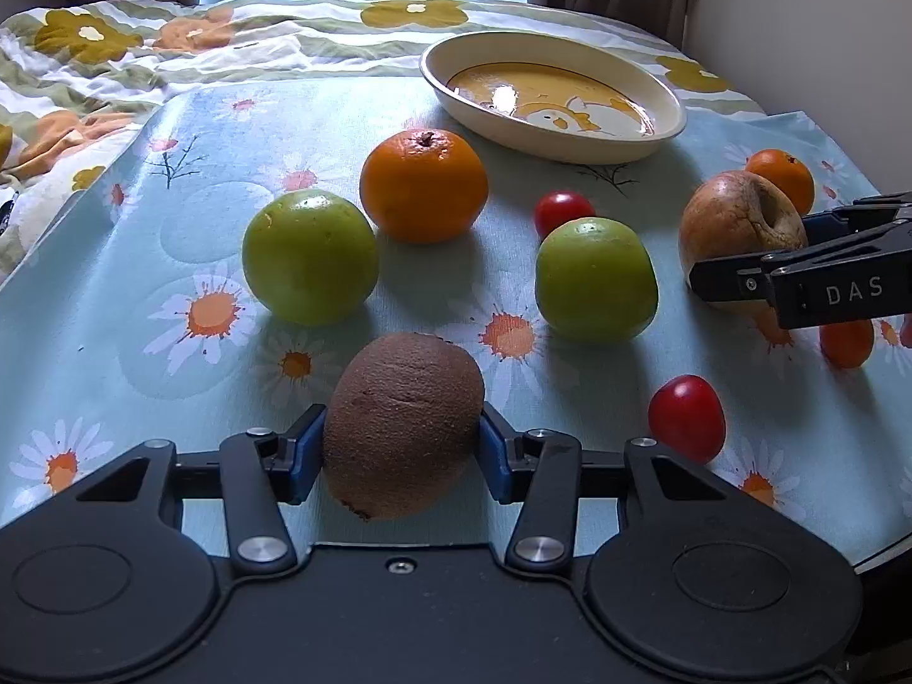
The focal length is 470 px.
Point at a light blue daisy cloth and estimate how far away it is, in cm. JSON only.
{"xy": [130, 330], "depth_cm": 20.0}
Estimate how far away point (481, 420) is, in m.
0.132
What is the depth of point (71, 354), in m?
0.188
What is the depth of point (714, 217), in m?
0.174
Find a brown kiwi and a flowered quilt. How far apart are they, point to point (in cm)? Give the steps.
Brown kiwi: pixel (406, 401), depth ≈ 12.8 cm
Flowered quilt: pixel (56, 91), depth ≈ 76.1 cm
Offset across the image ≈ 93.2 cm
Depth offset = 76.1 - 12.8 = 63.3 cm
Distance = sqrt(offset across the image^2 + depth offset^2) = sqrt(93.2^2 + 63.3^2) = 112.7 cm
